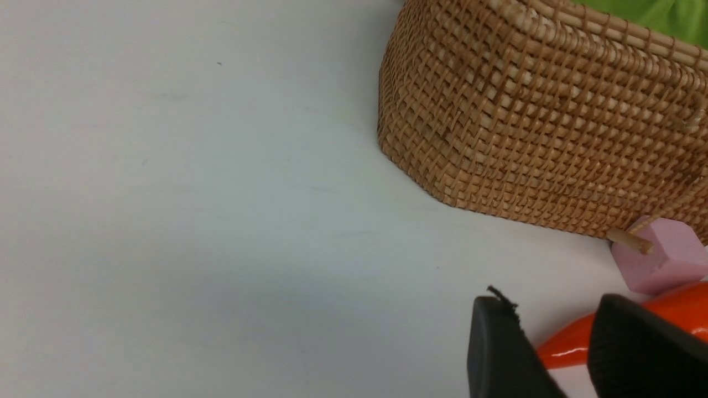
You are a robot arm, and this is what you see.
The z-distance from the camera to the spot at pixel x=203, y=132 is 295 mm.
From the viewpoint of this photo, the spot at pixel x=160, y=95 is 306 mm away.
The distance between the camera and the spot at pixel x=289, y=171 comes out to 293 mm.
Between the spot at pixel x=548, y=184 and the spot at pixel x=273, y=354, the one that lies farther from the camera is the spot at pixel x=548, y=184.
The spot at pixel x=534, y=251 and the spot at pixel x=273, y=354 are 177 mm apart.
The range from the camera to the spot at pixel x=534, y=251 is 309 mm.
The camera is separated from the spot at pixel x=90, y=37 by 325 mm.
